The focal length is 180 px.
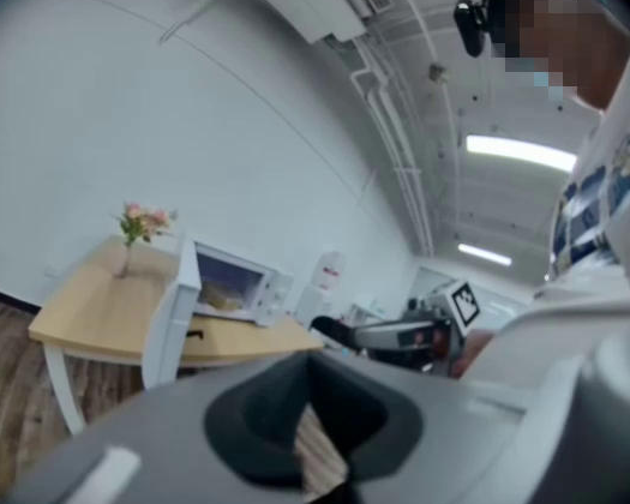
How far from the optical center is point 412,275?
502.8cm

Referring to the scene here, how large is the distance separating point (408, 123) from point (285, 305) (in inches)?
118.23

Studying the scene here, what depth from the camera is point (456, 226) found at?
3338mm

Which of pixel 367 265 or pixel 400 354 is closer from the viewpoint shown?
pixel 400 354

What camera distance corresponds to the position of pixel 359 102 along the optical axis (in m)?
2.049

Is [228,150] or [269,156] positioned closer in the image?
[228,150]

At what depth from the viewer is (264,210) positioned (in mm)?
1526

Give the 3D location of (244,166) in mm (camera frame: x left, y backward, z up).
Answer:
(551, -1301, 684)

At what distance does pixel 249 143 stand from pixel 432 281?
5461 millimetres

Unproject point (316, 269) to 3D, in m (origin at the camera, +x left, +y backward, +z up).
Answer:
(-0.016, -2.173, -0.210)

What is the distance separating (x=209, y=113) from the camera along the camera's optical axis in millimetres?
1001

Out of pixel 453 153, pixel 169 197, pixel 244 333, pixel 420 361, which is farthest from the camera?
pixel 453 153

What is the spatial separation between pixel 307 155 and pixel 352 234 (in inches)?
49.87

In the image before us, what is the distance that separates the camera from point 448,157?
2.735 m

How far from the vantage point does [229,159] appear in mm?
1204

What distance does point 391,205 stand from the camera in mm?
3270

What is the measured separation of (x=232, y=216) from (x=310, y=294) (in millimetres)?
1212

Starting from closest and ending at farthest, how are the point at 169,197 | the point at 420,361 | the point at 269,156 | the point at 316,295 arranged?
the point at 420,361
the point at 169,197
the point at 269,156
the point at 316,295

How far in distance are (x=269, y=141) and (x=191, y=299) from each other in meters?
1.578

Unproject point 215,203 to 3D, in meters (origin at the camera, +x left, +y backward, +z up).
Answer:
(0.732, -1.212, 0.368)

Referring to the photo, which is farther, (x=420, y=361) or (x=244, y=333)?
(x=244, y=333)

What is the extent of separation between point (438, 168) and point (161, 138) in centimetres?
422.9

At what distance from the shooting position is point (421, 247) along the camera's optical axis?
463.6 cm
